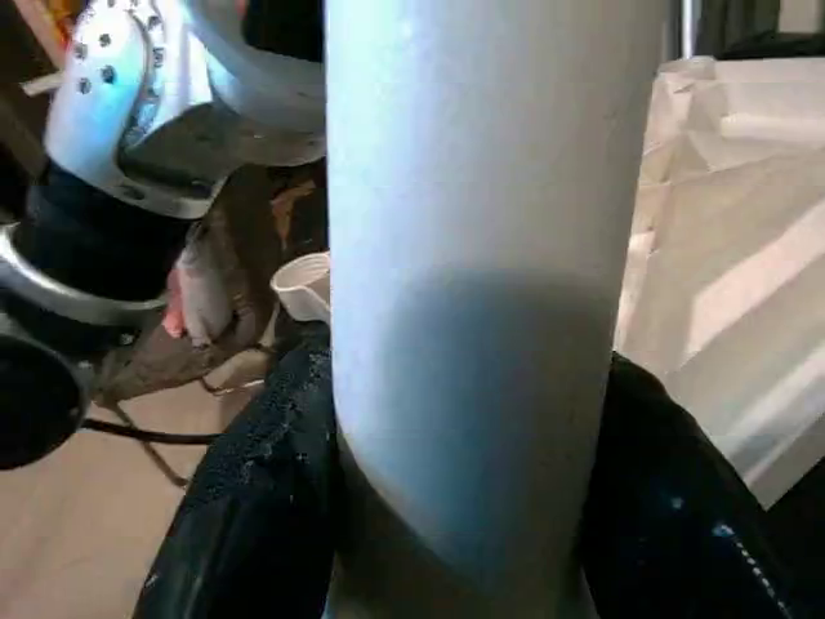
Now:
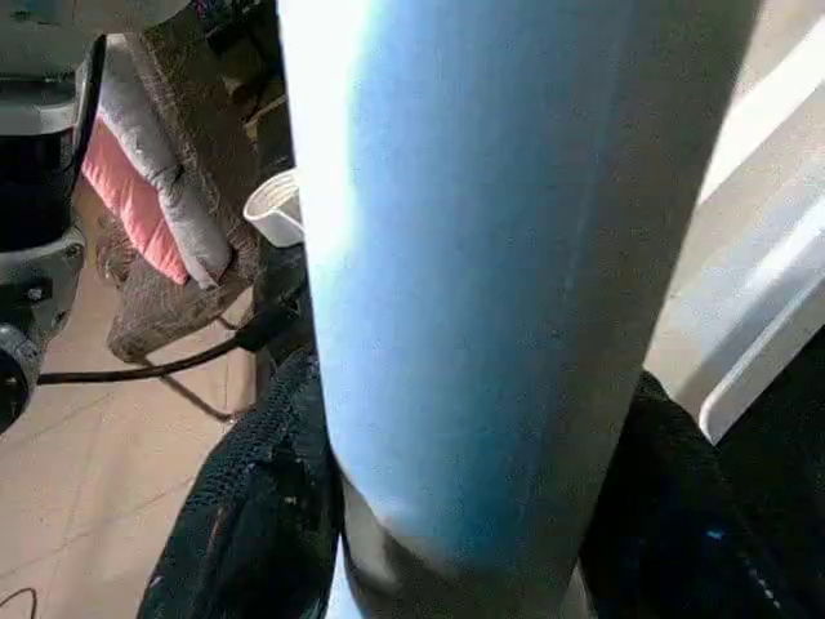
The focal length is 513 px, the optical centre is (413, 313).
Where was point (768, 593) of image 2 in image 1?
on the gripper
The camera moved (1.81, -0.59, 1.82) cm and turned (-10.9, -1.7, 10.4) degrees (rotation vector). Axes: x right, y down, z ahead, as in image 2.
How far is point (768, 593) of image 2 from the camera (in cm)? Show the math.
Match in image 1: it moves with the camera, so can't triangulate
Depth ~ 5.3 cm
